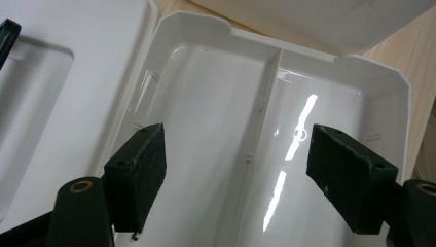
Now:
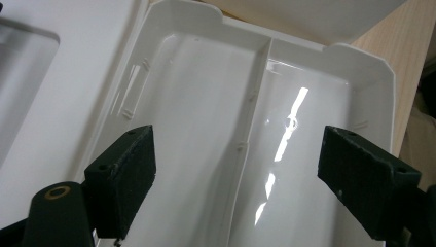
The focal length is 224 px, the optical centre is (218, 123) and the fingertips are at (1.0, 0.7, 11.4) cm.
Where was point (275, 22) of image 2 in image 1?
[285, 32]
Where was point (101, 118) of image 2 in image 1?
[117, 122]
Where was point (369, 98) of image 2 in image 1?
[383, 109]
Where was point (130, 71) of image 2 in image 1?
[142, 79]
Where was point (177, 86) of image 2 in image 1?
[187, 96]
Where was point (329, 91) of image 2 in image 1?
[341, 100]
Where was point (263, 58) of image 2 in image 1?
[273, 68]
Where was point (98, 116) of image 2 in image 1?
[114, 120]
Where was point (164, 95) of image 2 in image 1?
[174, 103]
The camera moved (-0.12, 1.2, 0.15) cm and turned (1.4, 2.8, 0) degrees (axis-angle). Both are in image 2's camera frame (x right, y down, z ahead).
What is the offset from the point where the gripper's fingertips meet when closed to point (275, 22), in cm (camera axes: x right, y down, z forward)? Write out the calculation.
In image 1: (285, 32)
Lens distortion: small, but the point shifts too little to triangulate reliably
Depth ≈ 16.3 cm
Right of the camera ≈ 4.2 cm
Down from the camera ≈ -7.5 cm
From the fingertips = (right, down, depth) − fingertips = (4.2, -7.5, 16.3) − (1.0, 0.7, 11.4) = (3.2, -8.2, 4.9) cm
Between the fingers? no
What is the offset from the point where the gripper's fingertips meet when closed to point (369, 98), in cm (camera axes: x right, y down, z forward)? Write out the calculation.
In image 1: (383, 109)
Lens distortion: small
Corrected for the turn = (383, 109) rotated by (-1.4, -2.8, 0) degrees = (367, 115)
Disparity in y = 115 − 98 = 17 px
Pixels from centre = 115 − 123 = -8 px
Depth = (focal length × move down − pixels from centre × move ahead) / disparity = (224 × 1.2 − (-8) × 0.15) / 17 = (268.8 − (-1.2)) / 17 = 270 / 17 = 15.9 cm
Right of the camera ≈ 10.9 cm
Down from the camera ≈ -1.8 cm
From the fingertips = (right, down, depth) − fingertips = (10.9, -1.8, 15.9) − (1.0, 0.7, 11.4) = (9.9, -2.5, 4.5) cm
Between the fingers? no
